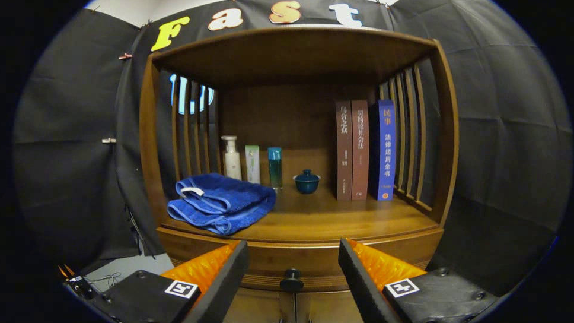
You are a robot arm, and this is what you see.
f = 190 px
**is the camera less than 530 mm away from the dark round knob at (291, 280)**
yep

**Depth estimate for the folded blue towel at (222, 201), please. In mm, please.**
about 330 mm

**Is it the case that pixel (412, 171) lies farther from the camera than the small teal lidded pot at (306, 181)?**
nope

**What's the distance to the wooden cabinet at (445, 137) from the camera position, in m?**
about 0.245 m

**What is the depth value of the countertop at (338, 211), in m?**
about 0.385 m

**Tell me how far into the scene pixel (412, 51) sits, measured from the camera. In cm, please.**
about 26.1 cm

